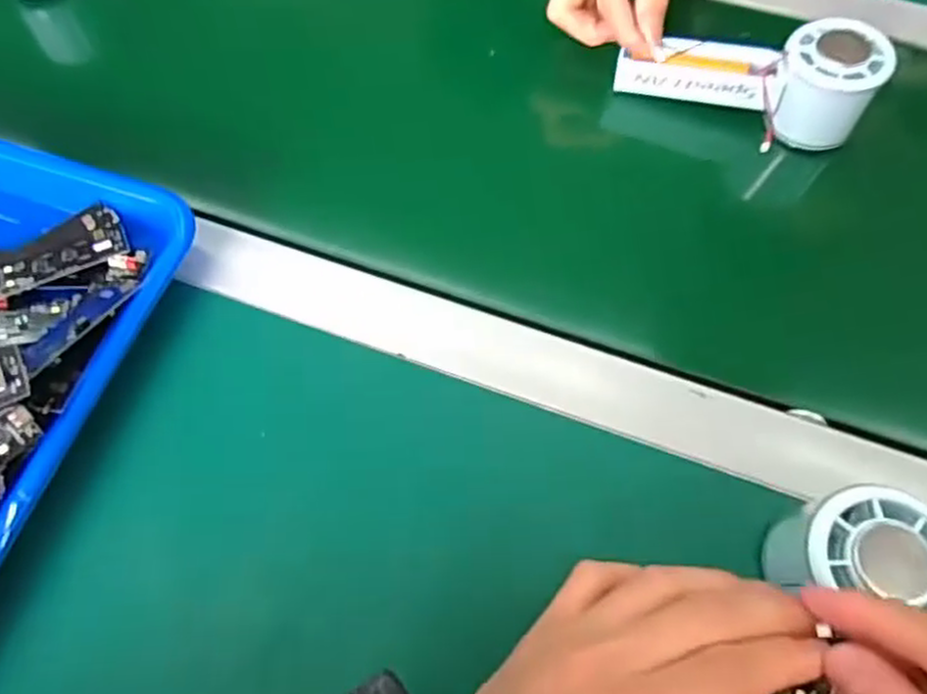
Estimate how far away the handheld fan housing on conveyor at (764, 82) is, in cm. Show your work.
Opposite edges: (613, 90), (897, 55)
Real span ≈ 18.1 cm
Span in pixels = sqrt((897 - 613)^2 + (90 - 55)^2) = 286 px
Focal length ≈ 730 px
Distance = focal length * real span / span in pixels = 730 * 18.1 / 286 = 46.2 cm
